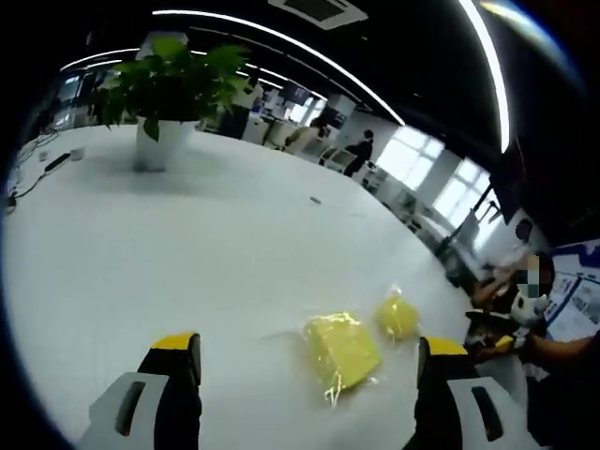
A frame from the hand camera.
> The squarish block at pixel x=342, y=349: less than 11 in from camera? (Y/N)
Y
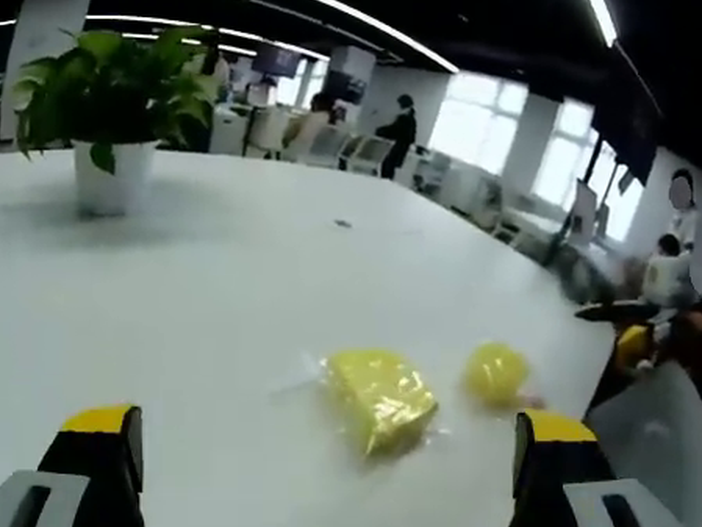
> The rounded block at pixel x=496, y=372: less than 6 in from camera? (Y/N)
N
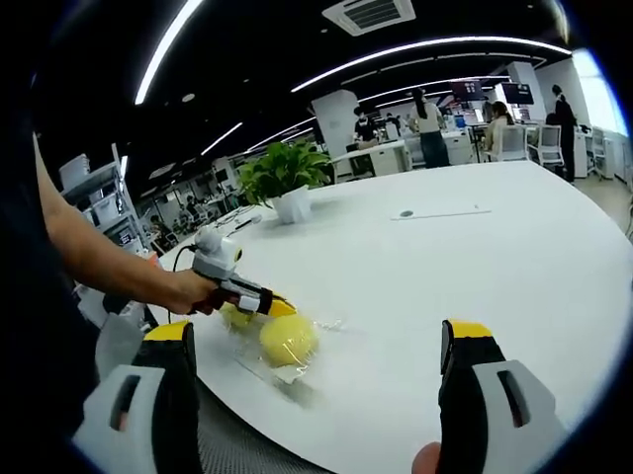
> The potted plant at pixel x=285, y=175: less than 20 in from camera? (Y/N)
N
